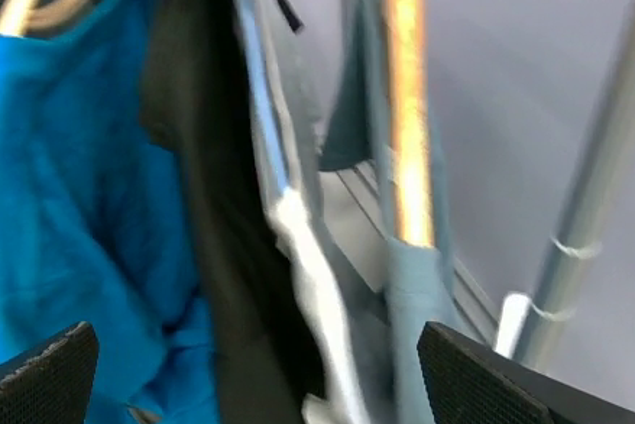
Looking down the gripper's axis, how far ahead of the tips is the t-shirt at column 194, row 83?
The t-shirt at column 194, row 83: 13.8 cm.
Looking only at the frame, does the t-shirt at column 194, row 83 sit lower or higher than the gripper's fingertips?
The t-shirt at column 194, row 83 is higher in the frame.
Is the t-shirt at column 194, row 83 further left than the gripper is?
yes
